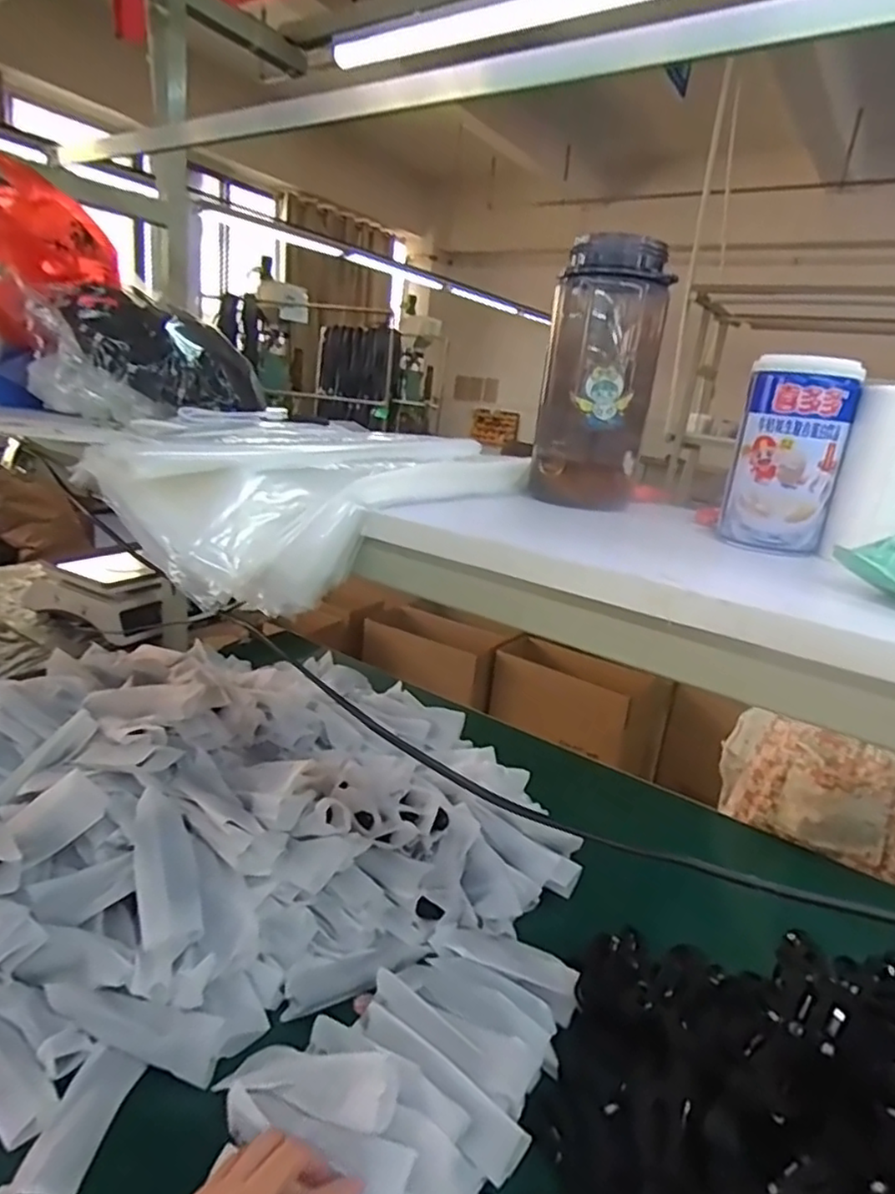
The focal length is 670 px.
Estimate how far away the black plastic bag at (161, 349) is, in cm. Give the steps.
Opposite edges: (61, 295), (264, 410)
Actual size ≈ 27.2 cm
Size in the image = √((264 − 61)² + (410 − 295)²) = 233 px
Distance = focal length × actual size / size in the image = 670 × 27.2 / 233 = 78.2 cm
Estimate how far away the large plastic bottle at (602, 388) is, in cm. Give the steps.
Opposite edges: (625, 232), (568, 507)
Actual size ≈ 22.5 cm
Size in the image = √((625 − 568)² + (507 − 232)²) = 281 px
Distance = focal length × actual size / size in the image = 670 × 22.5 / 281 = 53.6 cm
